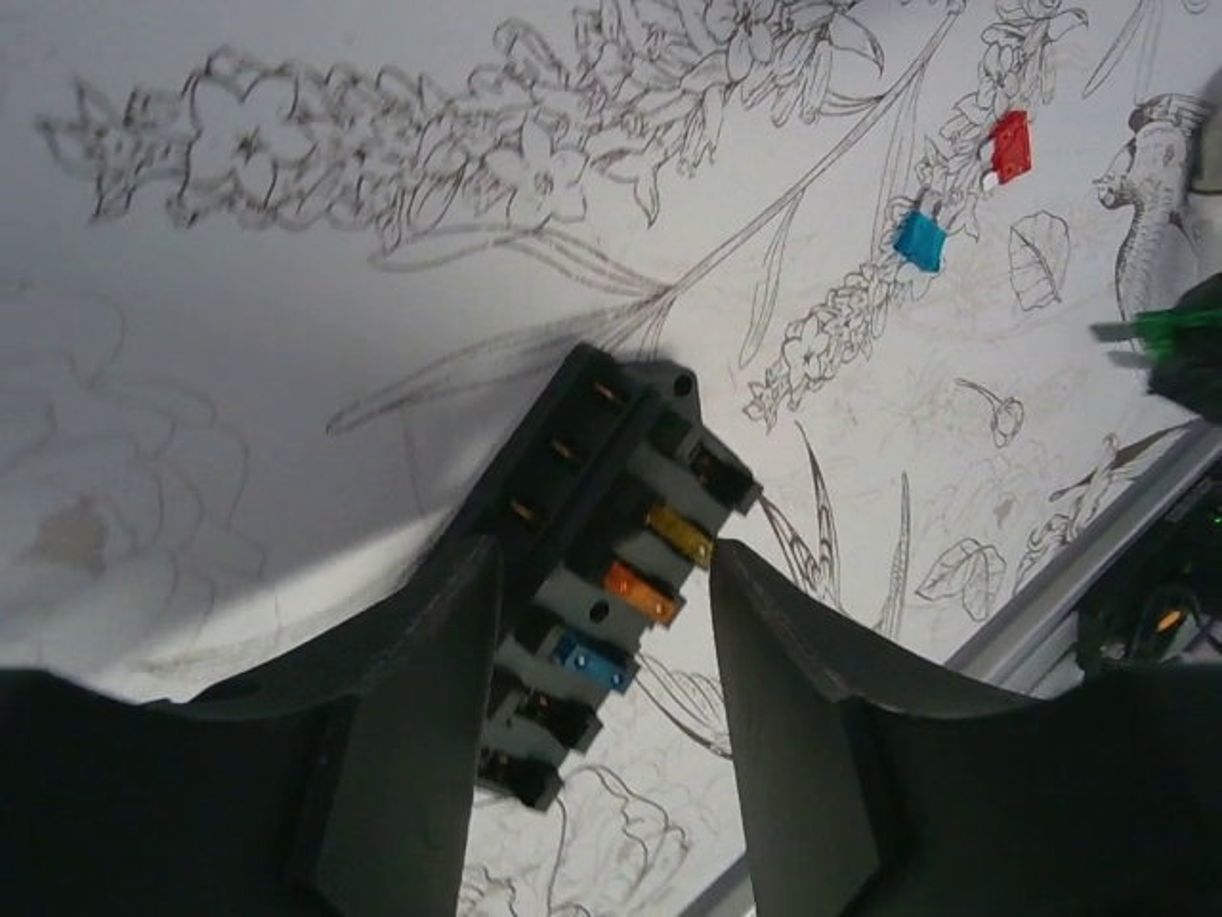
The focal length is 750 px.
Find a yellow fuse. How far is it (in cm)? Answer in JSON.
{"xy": [663, 520], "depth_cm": 15.2}
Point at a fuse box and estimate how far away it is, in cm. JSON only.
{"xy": [608, 495], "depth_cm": 15.2}
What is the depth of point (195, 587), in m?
0.138
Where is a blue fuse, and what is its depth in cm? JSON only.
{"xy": [919, 239], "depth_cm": 21.7}
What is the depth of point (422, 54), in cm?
13.1
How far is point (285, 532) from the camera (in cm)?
14.4
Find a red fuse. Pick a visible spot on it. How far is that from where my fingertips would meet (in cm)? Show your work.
Where the fingertips would meet: pixel (580, 551), depth ≈ 15.0 cm
Red fuse: pixel (1007, 151), depth ≈ 22.7 cm
Forward = object depth − fingertip depth = 22.7 − 15.0 = 7.7 cm
Right of the fingertips ≈ 12.7 cm
Down from the fingertips ≈ -11.3 cm
Straight-line distance = √(forward² + right² + down²) = √(7.7² + 12.7² + (-11.3)²) = 18.7 cm
